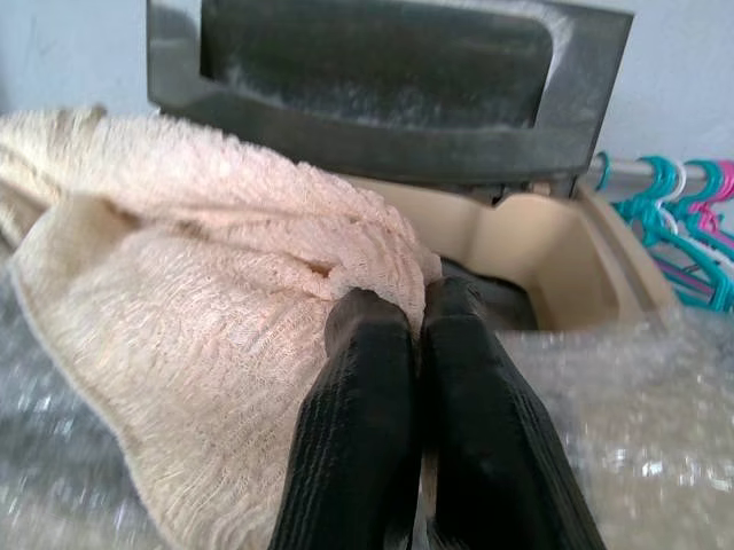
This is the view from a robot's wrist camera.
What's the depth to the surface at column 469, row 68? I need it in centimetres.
Roughly 40.2cm.
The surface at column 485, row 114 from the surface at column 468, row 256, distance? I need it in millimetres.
roughly 134mm
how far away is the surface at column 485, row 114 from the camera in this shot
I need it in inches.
Close to 16.2in.
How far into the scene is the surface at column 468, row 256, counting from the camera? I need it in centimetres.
The surface at column 468, row 256 sits about 46.2cm away.
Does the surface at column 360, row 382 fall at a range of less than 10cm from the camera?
yes
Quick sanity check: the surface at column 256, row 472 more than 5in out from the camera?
no
